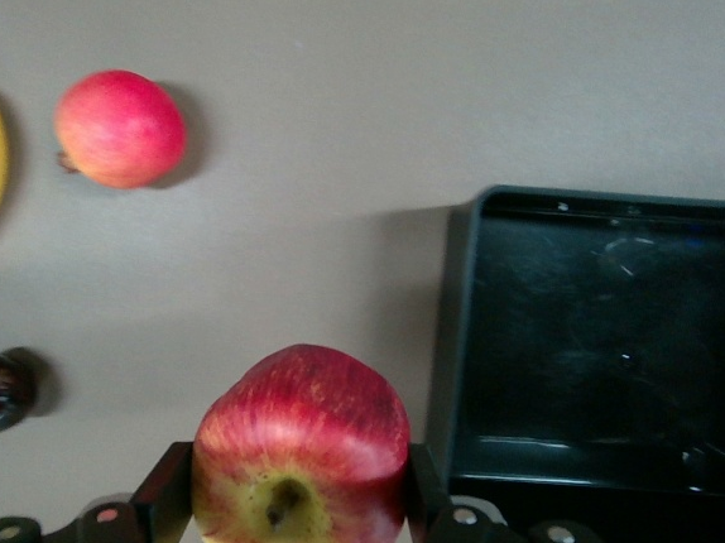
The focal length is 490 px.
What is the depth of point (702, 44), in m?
0.344
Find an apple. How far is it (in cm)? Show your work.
Pixel: (298, 461)
Edges: (192, 460), (402, 476)
Size in pixels = sqrt((402 - 192)^2 + (476 - 460)^2) = 211 px
Real size ≈ 6.1 cm
Depth = focal length * real size / size in pixels = 490 * 6.1 / 211 = 14.2 cm
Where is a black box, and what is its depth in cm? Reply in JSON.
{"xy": [580, 397], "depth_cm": 39.0}
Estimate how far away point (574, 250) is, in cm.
37.1
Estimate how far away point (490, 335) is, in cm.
38.4
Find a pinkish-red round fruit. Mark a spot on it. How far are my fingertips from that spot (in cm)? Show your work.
Where the fingertips would meet: at (299, 480), depth ≈ 16.4 cm
Pinkish-red round fruit: at (119, 126), depth ≈ 29.7 cm
Forward = object depth - fingertip depth = 29.7 - 16.4 = 13.3 cm
Right of the fingertips ≈ -11.8 cm
Down from the fingertips ≈ -16.6 cm
Distance = sqrt(forward^2 + right^2 + down^2) = sqrt(13.3^2 + (-11.8)^2 + (-16.6)^2) = 24.3 cm
